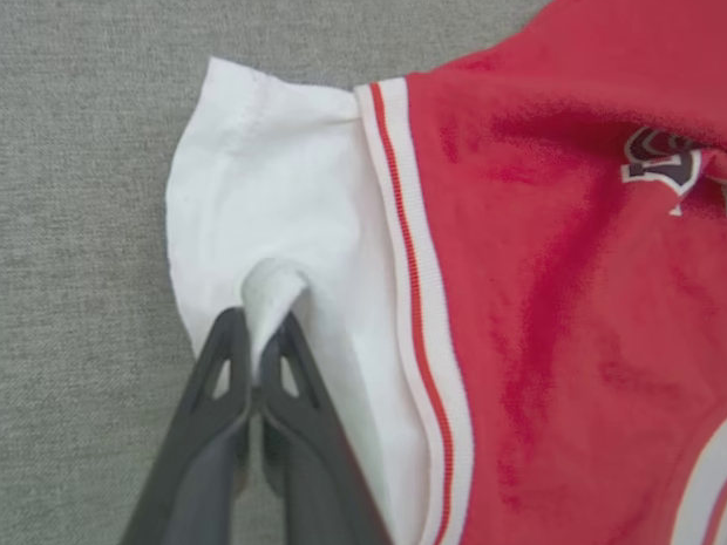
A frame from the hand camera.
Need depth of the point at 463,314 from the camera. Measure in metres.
0.178 m
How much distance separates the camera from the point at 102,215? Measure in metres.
0.147 m
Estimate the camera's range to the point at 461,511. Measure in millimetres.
159 mm
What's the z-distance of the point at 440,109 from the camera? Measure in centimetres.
18.5 cm
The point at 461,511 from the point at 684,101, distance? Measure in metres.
0.138 m
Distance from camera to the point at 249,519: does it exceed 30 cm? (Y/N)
N
